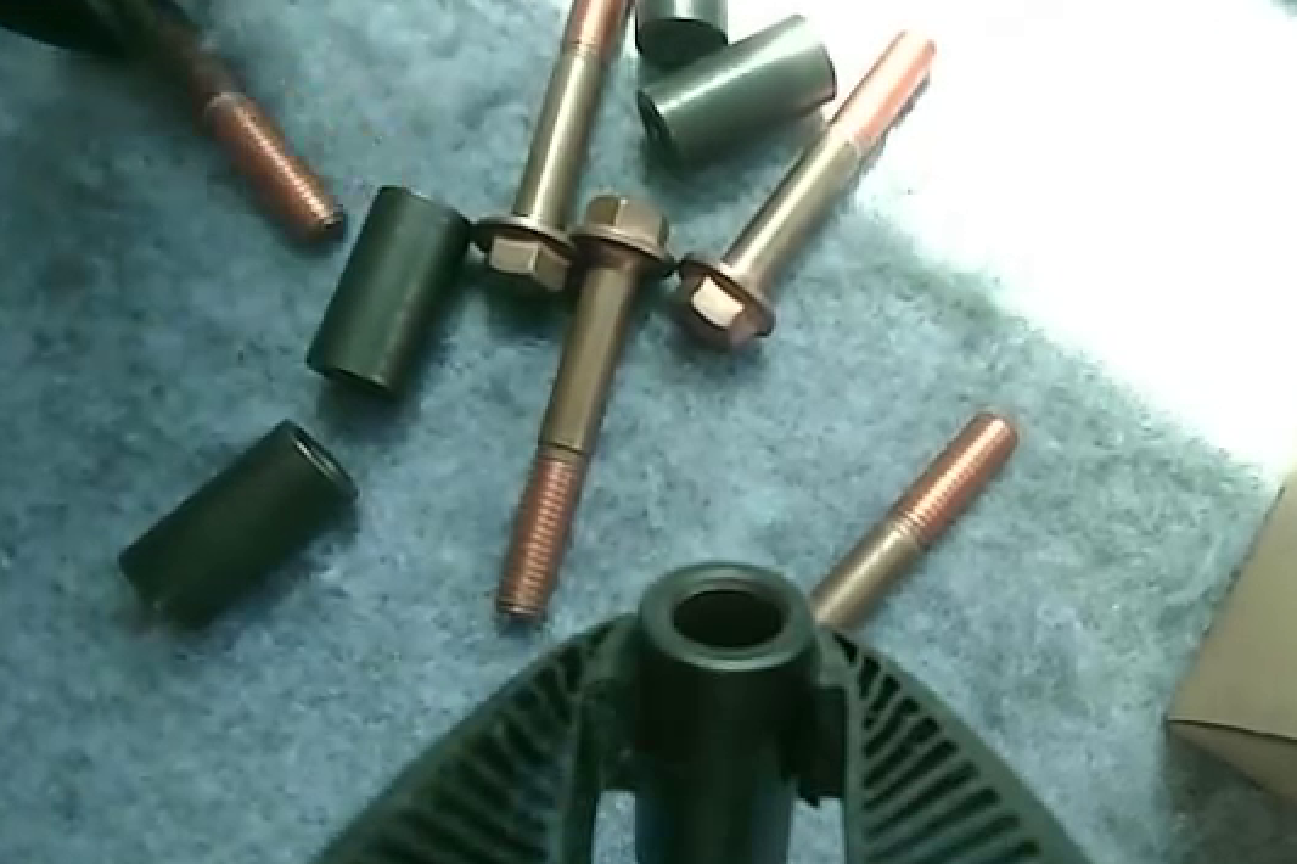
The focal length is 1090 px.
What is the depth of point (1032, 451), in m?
0.202
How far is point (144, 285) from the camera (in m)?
0.195
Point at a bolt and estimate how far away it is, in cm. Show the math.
Pixel: (619, 242)
Opposite edges: (549, 599), (634, 197)
Size in the image = √((634 - 549)² + (599 - 197)²) = 411 px
True size ≈ 7.1 cm
Depth = focal length · true size / size in the image = 1090 · 7.1 / 411 = 18.8 cm
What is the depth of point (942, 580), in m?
0.196
